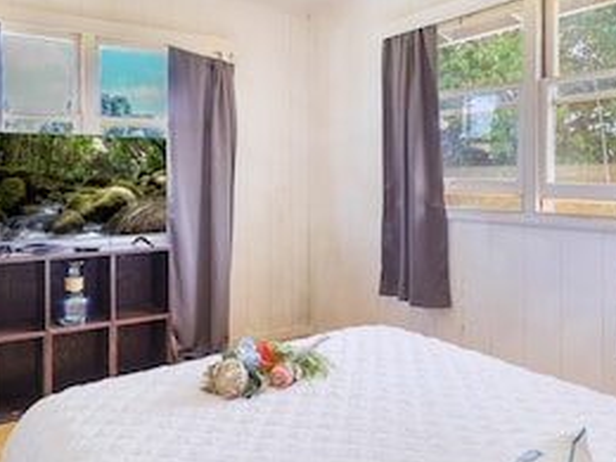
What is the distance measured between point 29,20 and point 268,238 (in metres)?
2.06

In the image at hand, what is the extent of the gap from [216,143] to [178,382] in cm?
218

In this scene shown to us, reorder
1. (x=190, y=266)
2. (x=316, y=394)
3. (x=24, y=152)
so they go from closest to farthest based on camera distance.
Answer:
(x=316, y=394) → (x=24, y=152) → (x=190, y=266)

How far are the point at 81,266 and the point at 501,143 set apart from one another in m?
2.41

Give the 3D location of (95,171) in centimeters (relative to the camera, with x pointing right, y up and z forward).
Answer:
(-122, 34, 341)

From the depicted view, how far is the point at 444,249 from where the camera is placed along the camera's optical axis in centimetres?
331

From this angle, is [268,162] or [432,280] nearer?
[432,280]

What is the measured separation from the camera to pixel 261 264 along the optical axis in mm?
4316

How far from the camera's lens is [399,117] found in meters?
3.48

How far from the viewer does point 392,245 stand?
3.58m

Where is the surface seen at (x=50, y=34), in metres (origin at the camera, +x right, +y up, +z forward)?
(-1.46, 1.12, 3.33)

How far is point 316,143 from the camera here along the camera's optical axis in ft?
14.3

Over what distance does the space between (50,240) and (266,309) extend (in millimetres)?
1623

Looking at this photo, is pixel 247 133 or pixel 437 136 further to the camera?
pixel 247 133

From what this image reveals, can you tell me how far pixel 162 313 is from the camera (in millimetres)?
3613

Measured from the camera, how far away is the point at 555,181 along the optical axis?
284 centimetres

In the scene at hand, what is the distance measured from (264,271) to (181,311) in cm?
74

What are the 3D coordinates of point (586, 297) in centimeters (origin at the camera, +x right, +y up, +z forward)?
(120, -28, 269)

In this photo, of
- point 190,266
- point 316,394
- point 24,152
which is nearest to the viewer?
point 316,394

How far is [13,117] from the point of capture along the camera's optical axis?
325 cm

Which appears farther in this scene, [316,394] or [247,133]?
[247,133]

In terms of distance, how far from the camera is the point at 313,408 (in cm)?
176

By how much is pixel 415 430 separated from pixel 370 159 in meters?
2.46
